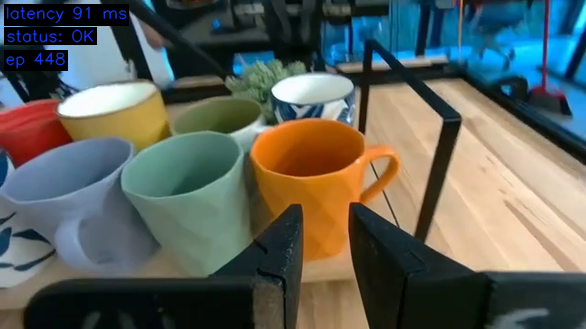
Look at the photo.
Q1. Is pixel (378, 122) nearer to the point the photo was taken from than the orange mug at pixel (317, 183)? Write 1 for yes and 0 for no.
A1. 0

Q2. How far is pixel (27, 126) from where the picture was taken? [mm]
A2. ~284 mm

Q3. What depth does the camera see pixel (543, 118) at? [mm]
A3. ~489 mm

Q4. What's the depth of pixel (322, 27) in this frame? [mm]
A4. ~488 mm

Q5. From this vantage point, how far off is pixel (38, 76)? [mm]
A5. ~653 mm

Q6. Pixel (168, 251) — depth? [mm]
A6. ~234 mm

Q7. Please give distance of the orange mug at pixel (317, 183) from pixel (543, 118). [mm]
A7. ~499 mm

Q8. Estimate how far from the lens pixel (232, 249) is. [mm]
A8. ~242 mm

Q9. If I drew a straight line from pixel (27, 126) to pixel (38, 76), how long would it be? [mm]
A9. ~512 mm

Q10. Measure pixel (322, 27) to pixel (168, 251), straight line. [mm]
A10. ~415 mm

